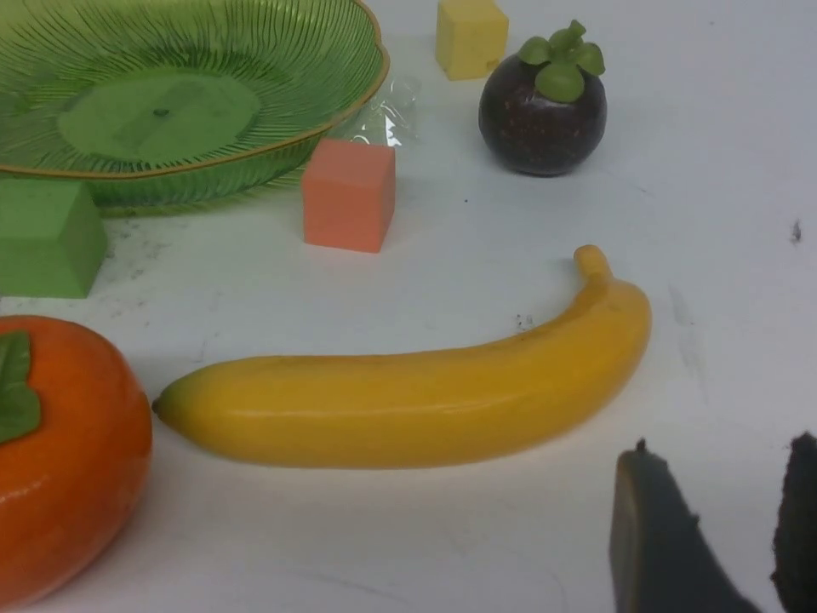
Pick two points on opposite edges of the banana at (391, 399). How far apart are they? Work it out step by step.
Real span ~ 16.7 cm
Opposite edges: (218, 455), (651, 317)
Span in pixels = sqrt((651 - 218)**2 + (455 - 317)**2) = 454 px
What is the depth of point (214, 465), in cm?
27.0
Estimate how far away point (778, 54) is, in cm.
52.2
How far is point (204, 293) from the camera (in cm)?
33.5
